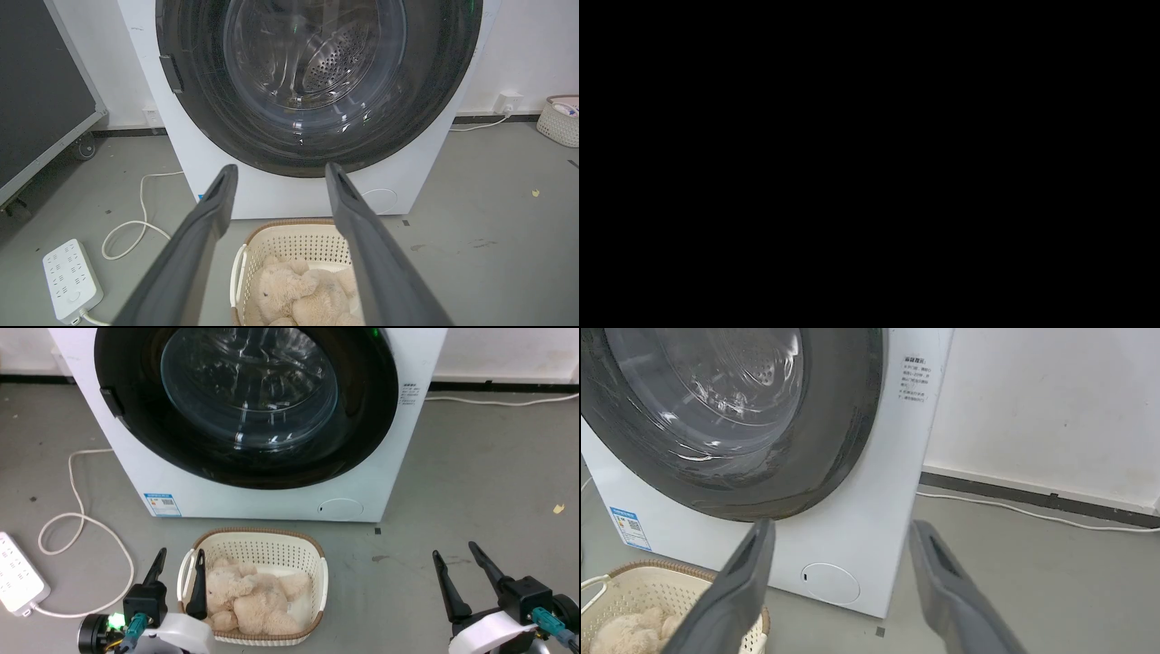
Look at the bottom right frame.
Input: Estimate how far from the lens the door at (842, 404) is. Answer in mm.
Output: Roughly 372mm.
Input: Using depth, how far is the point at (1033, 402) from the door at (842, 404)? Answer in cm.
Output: Approximately 67.9cm.
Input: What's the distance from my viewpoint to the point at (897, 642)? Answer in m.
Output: Looks like 0.631m.
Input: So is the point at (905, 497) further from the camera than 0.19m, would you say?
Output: yes
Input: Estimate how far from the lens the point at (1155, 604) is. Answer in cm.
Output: It's about 77.0cm away.
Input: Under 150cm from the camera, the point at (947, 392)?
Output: yes
